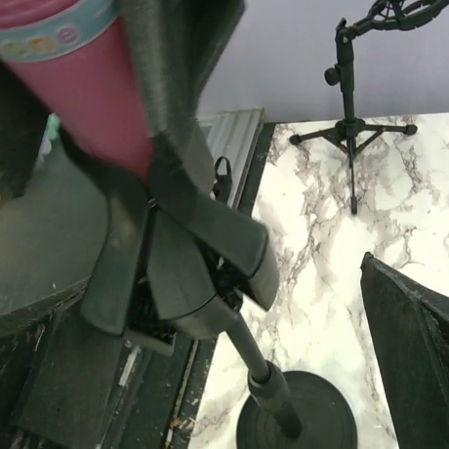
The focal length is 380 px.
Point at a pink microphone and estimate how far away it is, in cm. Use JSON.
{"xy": [56, 31], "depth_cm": 7.8}
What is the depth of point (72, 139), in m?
0.10
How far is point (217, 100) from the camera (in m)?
0.74
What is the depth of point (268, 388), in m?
0.23
